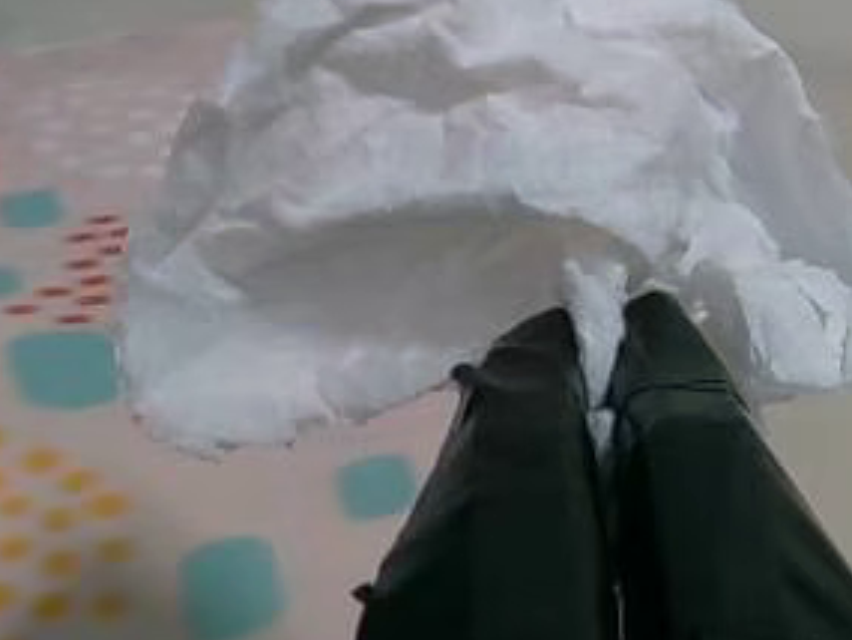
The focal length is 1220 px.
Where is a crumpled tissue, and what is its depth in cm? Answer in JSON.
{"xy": [512, 154], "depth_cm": 11.5}
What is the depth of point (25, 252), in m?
0.34
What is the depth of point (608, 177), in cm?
11.5
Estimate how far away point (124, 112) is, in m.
0.40
